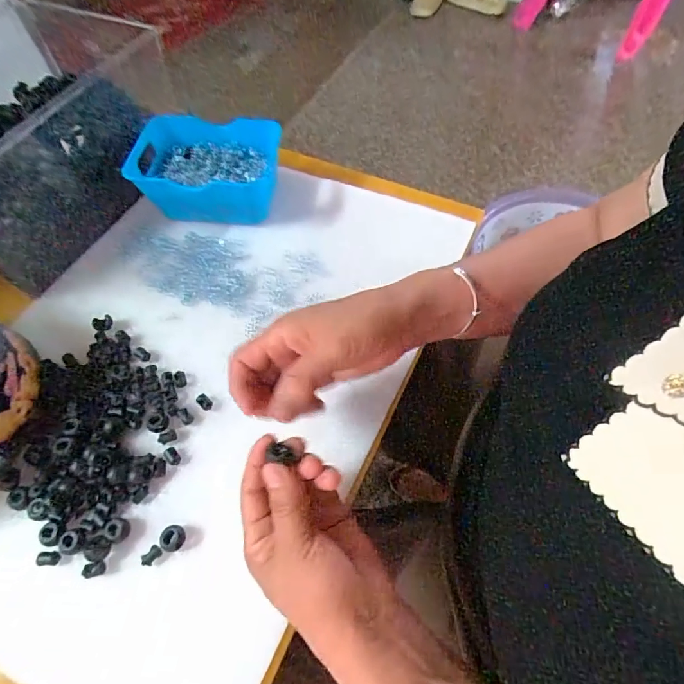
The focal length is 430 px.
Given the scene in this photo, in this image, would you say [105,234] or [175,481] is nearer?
[175,481]

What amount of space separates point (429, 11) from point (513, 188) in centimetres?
83.1

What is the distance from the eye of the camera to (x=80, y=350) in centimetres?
40.5

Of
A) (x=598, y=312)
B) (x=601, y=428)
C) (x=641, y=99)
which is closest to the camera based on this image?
(x=601, y=428)

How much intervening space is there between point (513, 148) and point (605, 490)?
1.34 meters

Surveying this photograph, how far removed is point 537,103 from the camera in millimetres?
1324

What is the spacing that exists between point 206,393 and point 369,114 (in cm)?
127.3

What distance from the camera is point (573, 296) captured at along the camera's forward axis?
0.898 ft

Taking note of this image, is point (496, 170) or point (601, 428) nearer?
point (601, 428)

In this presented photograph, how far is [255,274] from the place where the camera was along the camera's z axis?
44.0 centimetres

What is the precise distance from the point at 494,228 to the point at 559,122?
807 millimetres

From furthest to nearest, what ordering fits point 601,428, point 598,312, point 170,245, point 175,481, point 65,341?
point 170,245
point 65,341
point 175,481
point 598,312
point 601,428

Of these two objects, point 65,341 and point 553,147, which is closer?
point 65,341

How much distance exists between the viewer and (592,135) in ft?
4.33

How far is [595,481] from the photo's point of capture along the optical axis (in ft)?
0.58

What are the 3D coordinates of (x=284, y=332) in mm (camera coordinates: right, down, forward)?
(-38, -7, 284)

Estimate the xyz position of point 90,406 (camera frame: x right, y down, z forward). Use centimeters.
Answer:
(-21.4, 5.5, 36.3)

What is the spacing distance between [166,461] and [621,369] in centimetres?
32.4

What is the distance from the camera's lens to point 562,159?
122.9cm

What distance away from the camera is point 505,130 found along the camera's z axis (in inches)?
50.66

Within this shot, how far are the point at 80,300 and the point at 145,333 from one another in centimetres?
8.0

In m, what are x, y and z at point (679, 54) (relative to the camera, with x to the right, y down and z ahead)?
(1.126, -0.957, 1.421)

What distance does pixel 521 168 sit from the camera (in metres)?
1.24
